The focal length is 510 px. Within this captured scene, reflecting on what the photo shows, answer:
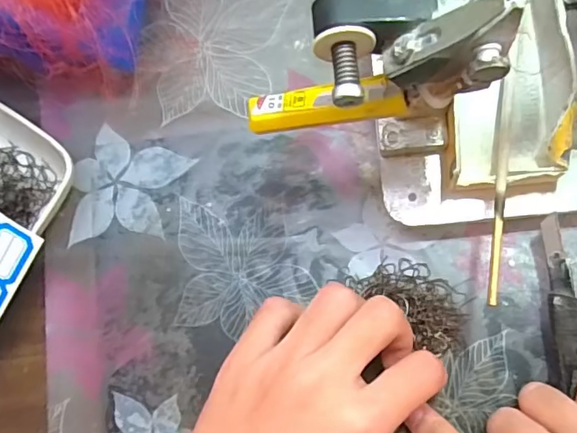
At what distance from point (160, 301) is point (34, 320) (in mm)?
70

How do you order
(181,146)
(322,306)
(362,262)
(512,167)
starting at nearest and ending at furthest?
(322,306) → (512,167) → (362,262) → (181,146)

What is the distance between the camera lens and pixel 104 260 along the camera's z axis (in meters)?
0.30

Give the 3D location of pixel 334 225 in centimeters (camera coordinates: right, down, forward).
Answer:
(2.6, 0.6, 28.2)

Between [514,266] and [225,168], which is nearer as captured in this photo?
[514,266]

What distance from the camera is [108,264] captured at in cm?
29.8

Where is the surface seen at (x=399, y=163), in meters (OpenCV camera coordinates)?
(0.057, -0.027, 0.261)

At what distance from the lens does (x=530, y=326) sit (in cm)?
25.5

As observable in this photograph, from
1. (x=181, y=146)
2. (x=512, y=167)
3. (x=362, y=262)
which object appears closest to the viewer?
(x=512, y=167)

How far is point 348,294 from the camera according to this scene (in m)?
0.22

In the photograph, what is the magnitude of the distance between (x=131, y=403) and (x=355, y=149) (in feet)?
0.61

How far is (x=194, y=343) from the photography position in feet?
0.93

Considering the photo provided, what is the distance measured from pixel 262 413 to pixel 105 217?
15.6cm

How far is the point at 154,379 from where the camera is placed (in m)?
0.28

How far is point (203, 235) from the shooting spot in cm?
29.3

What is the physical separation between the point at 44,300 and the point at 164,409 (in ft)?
0.30

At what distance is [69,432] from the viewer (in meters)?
0.29

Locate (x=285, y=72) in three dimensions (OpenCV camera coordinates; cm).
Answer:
(0.0, -8.1, 30.2)

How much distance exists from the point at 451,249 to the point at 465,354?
0.06 m

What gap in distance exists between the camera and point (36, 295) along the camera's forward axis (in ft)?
0.99

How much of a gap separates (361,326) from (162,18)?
21.8cm

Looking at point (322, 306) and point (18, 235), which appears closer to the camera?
point (322, 306)
